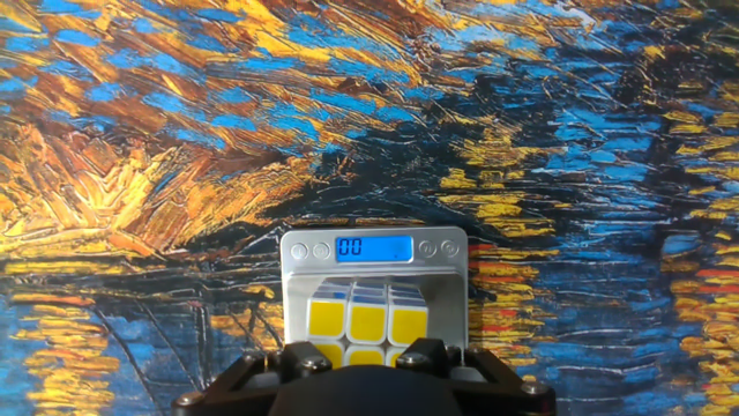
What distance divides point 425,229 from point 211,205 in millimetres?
123

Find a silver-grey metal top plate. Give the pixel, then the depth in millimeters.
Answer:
[303, 268], 294 millimeters

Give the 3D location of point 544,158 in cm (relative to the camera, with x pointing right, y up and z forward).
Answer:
(9.6, 2.5, 29.3)

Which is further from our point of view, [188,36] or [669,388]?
[669,388]

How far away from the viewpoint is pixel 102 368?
0.32 meters

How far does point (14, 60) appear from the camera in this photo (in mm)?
289

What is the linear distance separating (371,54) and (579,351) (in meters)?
0.21

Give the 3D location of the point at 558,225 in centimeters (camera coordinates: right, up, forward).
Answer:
(10.6, -1.3, 29.9)

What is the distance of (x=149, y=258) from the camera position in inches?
12.01

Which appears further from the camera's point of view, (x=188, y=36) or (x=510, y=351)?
(x=510, y=351)

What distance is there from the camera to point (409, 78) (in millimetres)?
289

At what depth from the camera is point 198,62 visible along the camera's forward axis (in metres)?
0.29

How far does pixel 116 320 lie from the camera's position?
31.1cm

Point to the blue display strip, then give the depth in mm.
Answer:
[373,247], 293 mm

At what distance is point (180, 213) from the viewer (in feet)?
0.99

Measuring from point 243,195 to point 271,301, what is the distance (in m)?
0.06

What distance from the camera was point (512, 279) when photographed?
0.30 metres

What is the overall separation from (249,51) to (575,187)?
0.20 m
